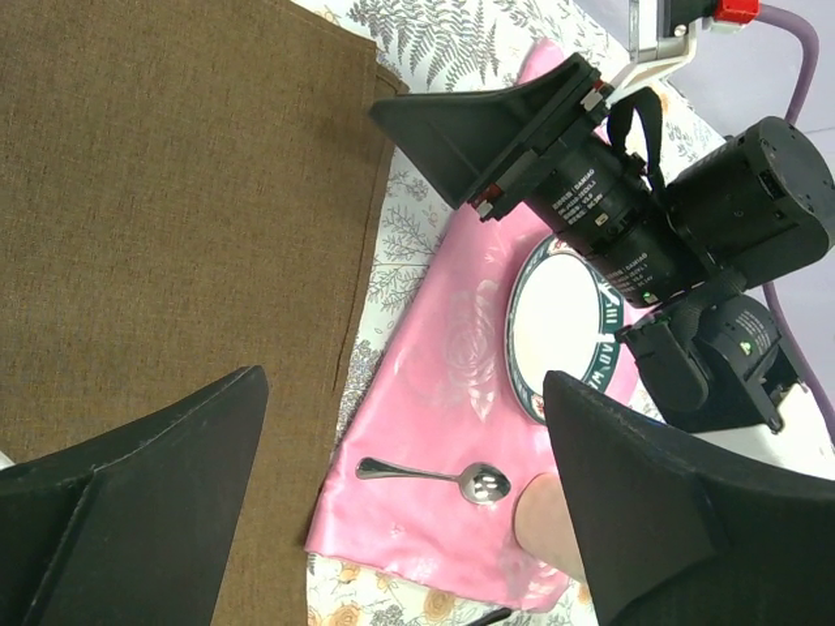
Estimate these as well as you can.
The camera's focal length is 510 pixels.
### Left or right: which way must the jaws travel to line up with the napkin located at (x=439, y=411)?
Right

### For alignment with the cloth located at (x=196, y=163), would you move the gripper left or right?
Left

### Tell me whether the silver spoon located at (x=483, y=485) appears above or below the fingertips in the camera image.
Below

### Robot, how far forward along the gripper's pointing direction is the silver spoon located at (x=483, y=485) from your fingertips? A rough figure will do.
10 centimeters

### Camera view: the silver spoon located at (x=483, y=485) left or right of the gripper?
Right

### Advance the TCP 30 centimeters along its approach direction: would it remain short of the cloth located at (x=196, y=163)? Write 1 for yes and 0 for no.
0

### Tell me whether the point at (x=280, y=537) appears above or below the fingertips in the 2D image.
Below

